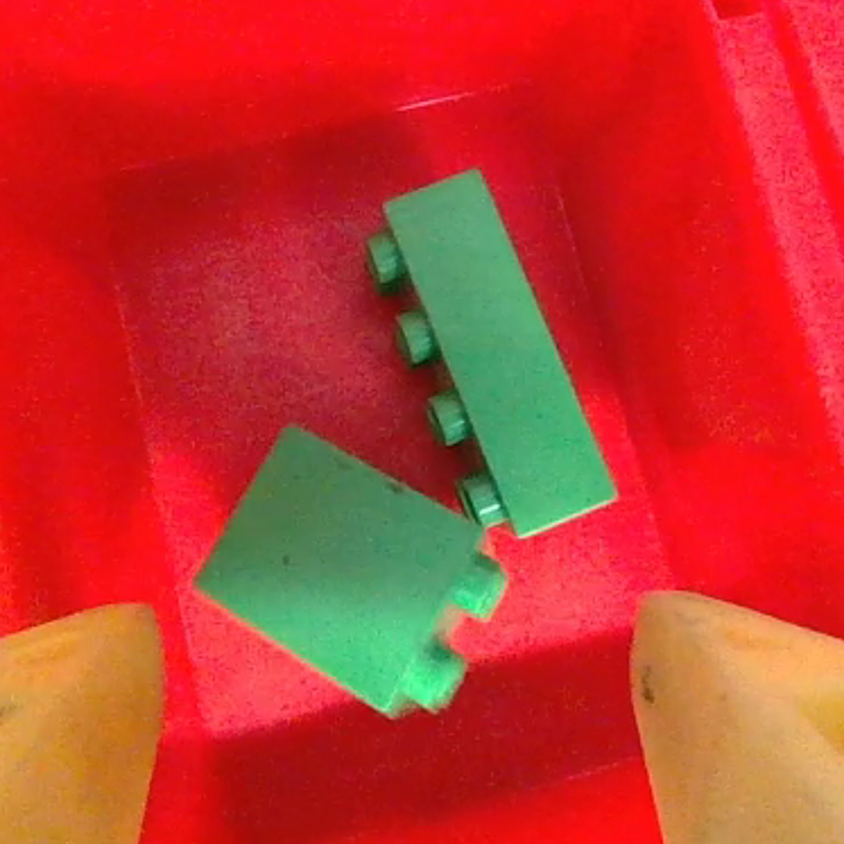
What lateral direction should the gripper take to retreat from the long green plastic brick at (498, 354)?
Left.

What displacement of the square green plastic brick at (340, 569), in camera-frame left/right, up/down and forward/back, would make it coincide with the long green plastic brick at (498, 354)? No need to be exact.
Right: 3 centimetres, up: 4 centimetres, forward: 1 centimetre.

